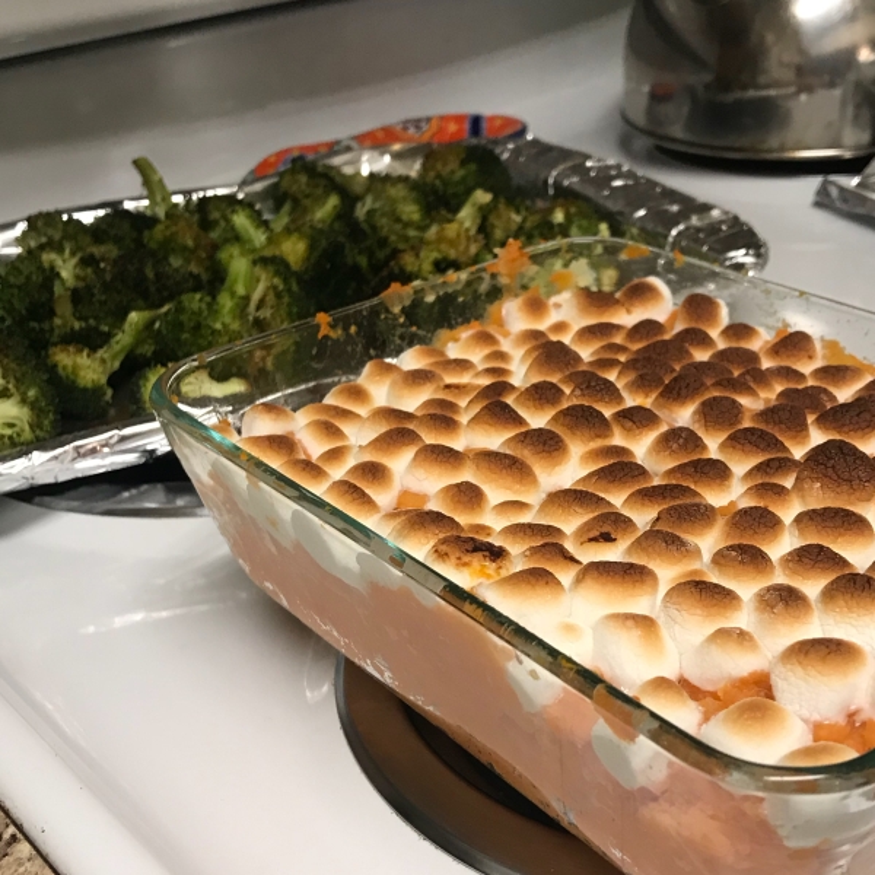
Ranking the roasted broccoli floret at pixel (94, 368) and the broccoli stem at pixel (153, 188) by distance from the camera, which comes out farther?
the broccoli stem
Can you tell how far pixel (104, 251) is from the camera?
88.9 centimeters
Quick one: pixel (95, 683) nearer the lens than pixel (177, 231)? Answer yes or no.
yes
